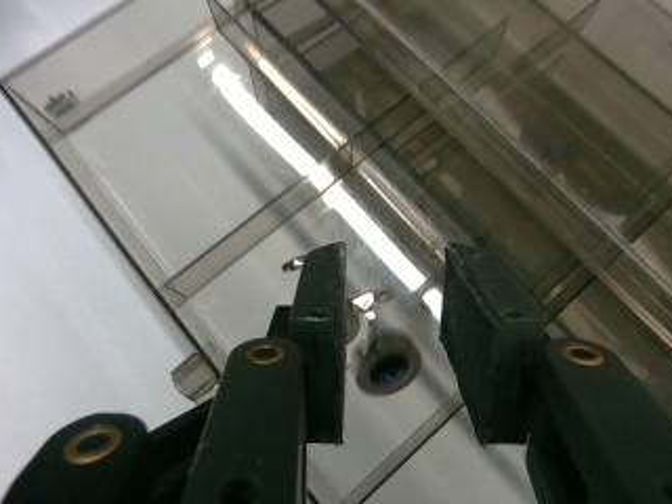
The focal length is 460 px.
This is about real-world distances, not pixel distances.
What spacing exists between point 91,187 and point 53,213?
0.020 m

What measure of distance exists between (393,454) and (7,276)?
0.184 metres

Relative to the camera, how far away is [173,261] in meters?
0.208

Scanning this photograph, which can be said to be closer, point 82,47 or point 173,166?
point 173,166

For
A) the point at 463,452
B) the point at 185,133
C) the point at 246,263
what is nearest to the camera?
the point at 463,452

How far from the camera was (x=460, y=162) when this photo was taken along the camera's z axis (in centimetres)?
22.1

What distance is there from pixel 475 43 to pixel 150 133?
17.6 centimetres

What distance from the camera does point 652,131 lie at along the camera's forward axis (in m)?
0.224

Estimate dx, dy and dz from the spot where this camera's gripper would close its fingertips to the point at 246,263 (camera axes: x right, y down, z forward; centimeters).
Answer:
(-5.4, -0.1, 9.6)

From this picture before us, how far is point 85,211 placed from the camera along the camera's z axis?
0.709 ft

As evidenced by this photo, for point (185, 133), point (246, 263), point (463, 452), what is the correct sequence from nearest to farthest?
point (463, 452) < point (246, 263) < point (185, 133)

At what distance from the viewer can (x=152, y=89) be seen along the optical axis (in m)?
0.237

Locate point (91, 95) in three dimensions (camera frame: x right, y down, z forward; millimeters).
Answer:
(-124, -79, 236)

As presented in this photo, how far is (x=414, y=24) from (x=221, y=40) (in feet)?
0.344

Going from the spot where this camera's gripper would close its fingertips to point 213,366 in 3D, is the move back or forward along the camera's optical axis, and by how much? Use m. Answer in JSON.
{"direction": "forward", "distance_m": 0.077}

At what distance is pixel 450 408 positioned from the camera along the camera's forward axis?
18.7 cm

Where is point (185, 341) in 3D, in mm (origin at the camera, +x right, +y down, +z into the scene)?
(-64, 38, 197)

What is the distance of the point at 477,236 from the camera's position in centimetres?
20.9

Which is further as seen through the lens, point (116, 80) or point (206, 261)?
point (116, 80)

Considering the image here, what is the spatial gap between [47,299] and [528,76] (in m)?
0.256

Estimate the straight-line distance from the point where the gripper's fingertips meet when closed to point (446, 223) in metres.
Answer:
0.108

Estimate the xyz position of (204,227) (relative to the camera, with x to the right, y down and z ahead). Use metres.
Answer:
(-0.060, -0.011, 0.213)

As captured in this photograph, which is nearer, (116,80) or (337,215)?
(337,215)

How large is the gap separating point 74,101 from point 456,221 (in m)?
0.199

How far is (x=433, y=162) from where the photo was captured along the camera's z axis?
0.726ft

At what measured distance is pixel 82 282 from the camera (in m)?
0.205

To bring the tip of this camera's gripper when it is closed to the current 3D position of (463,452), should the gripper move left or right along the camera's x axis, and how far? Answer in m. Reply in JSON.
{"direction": "right", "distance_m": 0.038}
